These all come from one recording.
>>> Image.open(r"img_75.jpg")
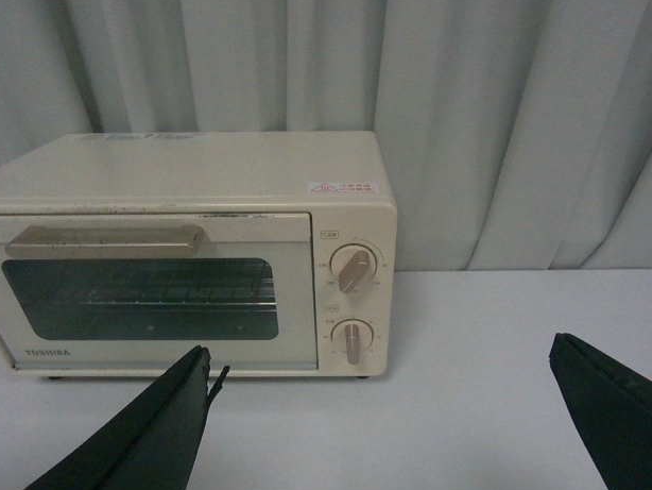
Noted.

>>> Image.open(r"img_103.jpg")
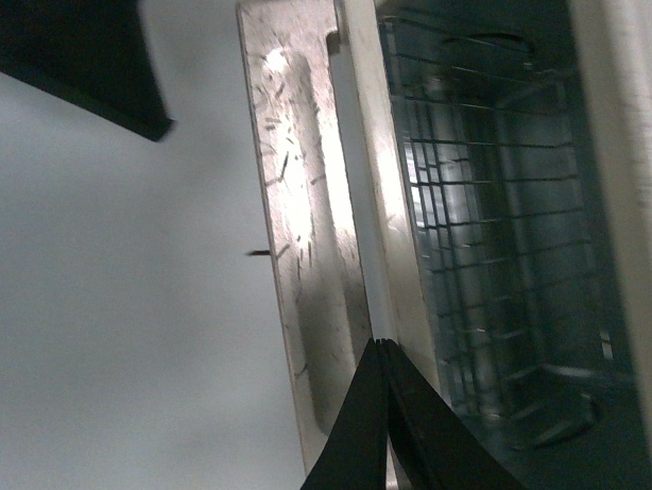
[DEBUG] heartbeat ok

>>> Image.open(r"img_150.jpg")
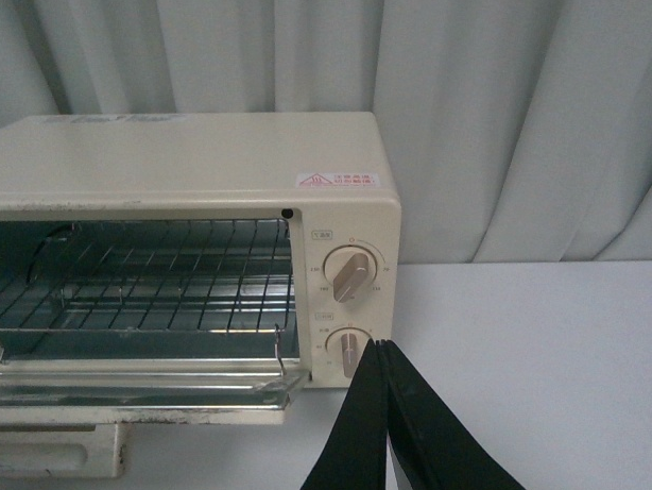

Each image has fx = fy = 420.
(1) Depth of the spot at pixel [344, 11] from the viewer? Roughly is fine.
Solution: 15 inches
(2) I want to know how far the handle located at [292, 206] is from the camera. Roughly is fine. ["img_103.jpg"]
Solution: 4 inches
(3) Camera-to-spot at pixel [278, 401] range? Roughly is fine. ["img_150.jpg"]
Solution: 8 inches
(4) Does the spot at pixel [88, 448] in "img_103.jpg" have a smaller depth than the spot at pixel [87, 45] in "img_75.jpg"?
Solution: yes
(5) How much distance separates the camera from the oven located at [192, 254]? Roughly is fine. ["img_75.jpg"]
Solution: 12 inches
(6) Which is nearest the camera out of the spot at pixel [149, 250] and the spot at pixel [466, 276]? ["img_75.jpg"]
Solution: the spot at pixel [149, 250]
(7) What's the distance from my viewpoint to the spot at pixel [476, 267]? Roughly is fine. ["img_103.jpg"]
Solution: 11 inches
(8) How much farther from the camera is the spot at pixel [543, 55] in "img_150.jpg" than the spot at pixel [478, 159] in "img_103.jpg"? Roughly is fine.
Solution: 5 inches
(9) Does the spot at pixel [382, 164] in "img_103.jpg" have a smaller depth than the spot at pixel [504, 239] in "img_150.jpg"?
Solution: yes
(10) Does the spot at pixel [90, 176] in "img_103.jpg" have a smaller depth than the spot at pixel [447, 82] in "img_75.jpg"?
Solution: yes
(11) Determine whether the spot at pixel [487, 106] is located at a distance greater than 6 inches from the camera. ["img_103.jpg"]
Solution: yes
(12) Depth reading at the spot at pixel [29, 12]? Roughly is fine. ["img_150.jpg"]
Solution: 16 inches
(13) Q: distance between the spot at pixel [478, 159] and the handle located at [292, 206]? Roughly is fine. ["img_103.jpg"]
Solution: 8 inches
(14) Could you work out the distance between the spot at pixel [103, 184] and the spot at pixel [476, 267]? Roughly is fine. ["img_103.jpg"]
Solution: 9 inches
